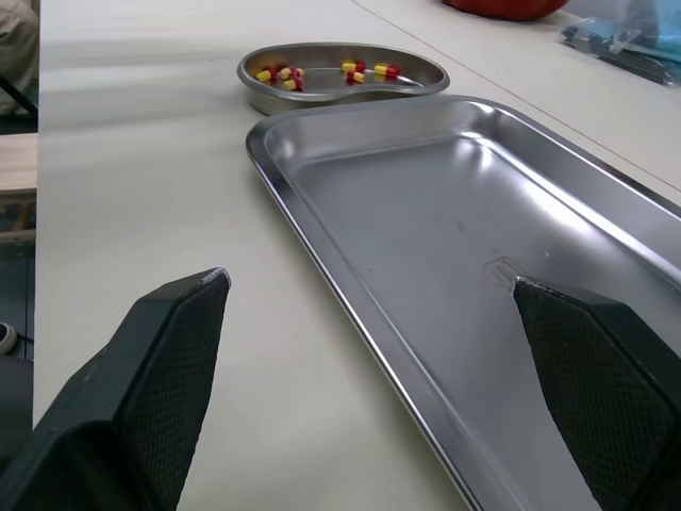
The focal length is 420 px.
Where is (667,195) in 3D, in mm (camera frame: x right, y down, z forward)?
(238, -48, 290)

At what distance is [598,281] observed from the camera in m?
0.220

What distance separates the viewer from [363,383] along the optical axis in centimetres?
15.9

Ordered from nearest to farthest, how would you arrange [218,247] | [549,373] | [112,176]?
[549,373] < [218,247] < [112,176]

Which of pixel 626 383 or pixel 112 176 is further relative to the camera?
pixel 112 176

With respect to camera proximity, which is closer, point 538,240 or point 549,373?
point 549,373

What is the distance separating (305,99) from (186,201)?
11.8 centimetres

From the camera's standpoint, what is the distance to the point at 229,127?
29.2 cm

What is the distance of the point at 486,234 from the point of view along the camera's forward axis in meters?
0.238

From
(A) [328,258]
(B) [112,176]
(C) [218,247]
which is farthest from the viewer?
(B) [112,176]

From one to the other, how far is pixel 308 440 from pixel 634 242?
0.223m

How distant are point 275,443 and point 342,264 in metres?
0.072

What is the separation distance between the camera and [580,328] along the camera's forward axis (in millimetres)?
74

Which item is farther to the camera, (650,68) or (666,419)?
(650,68)

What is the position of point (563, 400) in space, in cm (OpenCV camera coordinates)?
(4.5, 2.8, 8.0)

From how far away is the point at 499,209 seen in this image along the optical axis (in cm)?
25.9

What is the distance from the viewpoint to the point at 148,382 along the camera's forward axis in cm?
6.0

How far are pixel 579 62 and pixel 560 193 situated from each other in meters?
0.345

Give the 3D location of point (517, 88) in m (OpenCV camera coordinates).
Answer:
(0.181, -0.175, 0.408)

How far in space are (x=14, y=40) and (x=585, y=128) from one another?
1.296m

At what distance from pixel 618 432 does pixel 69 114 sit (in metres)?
0.349

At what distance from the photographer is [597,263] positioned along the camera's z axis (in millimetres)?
231

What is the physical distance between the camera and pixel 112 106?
298 mm
